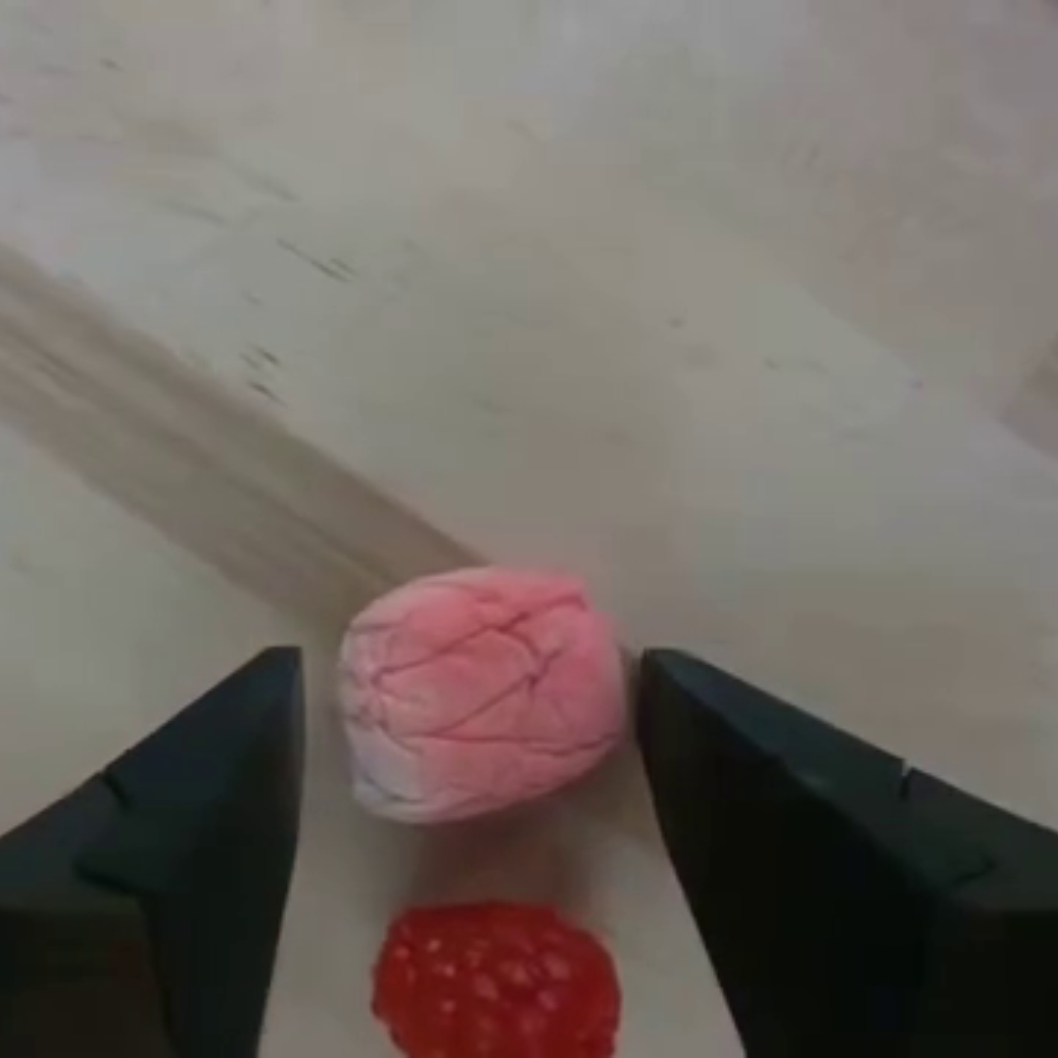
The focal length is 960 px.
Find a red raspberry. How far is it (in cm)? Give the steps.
Position in the image: (492, 980)
Edge pixels: (374, 978), (615, 978)
Span in the image = 615 - 374 = 241 px
Actual span ~ 2.7 cm
Depth = focal length * actual span / span in the image = 960 * 2.7 / 241 = 10.8 cm
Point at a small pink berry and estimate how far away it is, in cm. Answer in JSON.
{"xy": [477, 692], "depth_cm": 10.3}
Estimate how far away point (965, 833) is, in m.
0.066
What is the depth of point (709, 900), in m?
0.093
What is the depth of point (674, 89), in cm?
10.7
